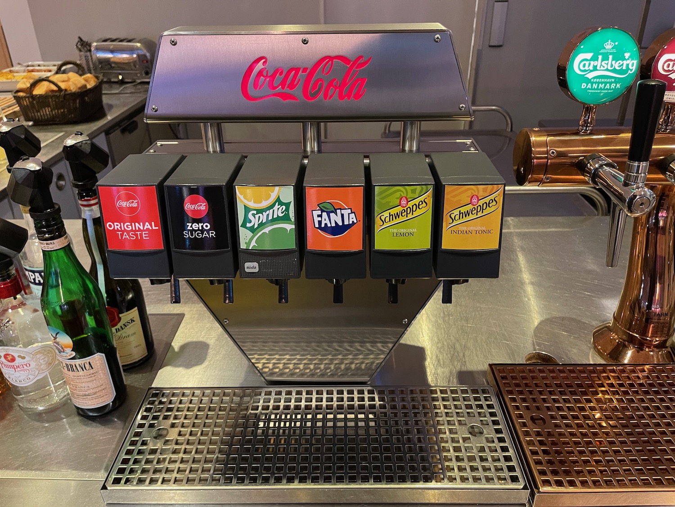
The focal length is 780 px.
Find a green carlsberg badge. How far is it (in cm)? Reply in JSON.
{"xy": [603, 66], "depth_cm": 105.2}
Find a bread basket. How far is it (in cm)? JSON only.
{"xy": [60, 101], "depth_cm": 280.9}
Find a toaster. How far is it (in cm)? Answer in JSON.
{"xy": [123, 58], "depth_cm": 355.4}
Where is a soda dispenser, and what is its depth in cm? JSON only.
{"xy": [335, 218], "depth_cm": 95.4}
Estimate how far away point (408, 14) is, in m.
3.786
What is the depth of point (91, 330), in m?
1.122
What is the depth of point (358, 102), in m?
1.025
